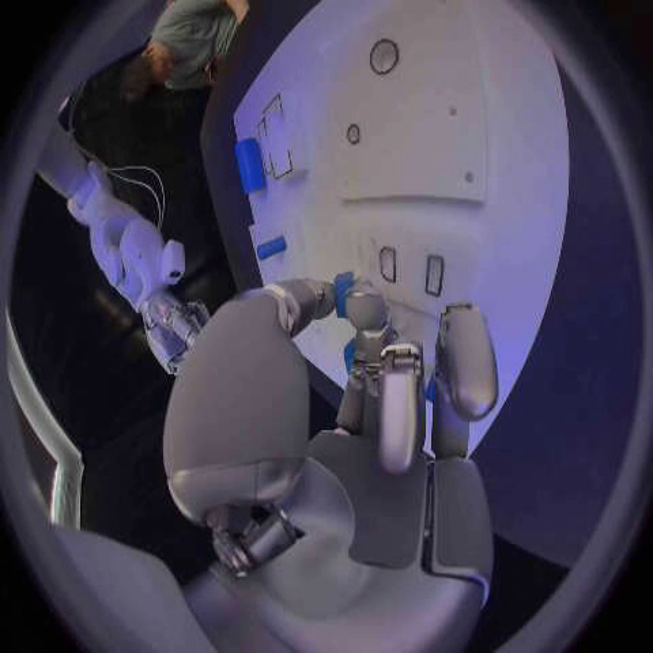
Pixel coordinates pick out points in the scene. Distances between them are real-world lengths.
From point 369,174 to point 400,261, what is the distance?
0.056 metres

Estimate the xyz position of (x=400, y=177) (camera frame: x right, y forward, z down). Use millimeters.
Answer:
(46, 99, -77)

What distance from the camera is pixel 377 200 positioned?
0.125 m

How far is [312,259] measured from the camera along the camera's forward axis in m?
0.206

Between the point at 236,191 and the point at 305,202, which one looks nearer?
the point at 305,202

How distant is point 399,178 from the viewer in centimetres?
10.1

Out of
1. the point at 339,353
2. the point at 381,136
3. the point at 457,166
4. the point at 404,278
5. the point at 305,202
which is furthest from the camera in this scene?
the point at 339,353

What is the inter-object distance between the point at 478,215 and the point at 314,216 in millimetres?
145

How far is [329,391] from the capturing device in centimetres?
37.3

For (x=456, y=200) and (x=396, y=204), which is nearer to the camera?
(x=456, y=200)

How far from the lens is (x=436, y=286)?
4.50 inches

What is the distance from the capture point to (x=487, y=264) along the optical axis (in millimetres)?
86

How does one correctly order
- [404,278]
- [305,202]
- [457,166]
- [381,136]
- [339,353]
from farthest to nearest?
[339,353] → [305,202] → [404,278] → [381,136] → [457,166]

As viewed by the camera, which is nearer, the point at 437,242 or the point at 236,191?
the point at 437,242

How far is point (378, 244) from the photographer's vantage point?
0.447 ft

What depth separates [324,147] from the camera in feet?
0.430

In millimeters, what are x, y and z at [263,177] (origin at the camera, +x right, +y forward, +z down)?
(-87, 204, -157)

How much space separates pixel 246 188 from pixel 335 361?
23.4 centimetres

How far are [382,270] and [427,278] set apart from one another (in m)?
0.038

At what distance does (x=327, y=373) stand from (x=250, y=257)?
0.252m

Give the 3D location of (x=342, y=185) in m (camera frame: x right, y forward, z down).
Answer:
(0.010, 0.135, -0.092)

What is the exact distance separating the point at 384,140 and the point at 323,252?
10.9 cm

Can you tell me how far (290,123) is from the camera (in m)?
0.129
